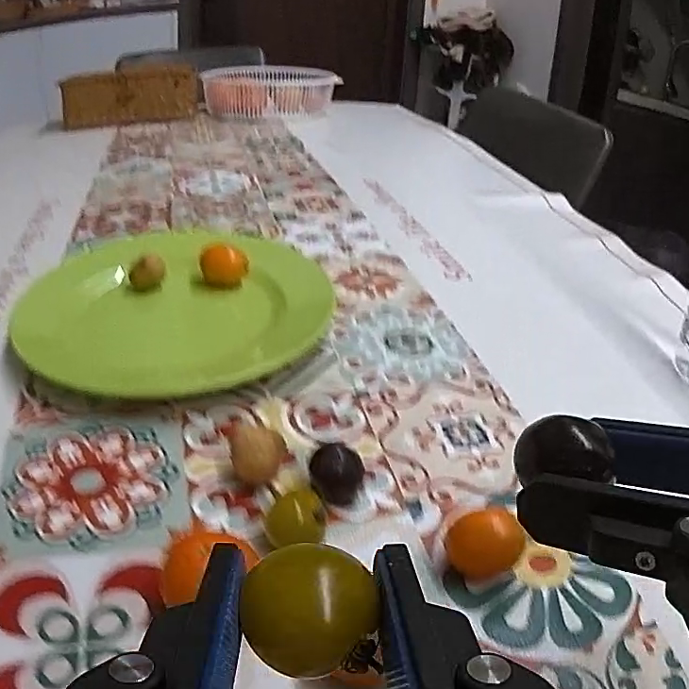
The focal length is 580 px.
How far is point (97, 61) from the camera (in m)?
1.588
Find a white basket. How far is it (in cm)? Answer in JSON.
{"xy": [244, 92], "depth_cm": 92.4}
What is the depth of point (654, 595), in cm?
22.7
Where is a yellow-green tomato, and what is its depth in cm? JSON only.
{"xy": [307, 599], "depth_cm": 10.3}
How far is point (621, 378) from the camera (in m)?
0.365
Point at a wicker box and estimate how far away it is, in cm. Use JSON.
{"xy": [165, 92], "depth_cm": 90.7}
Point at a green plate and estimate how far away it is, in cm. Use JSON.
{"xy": [97, 336], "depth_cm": 36.2}
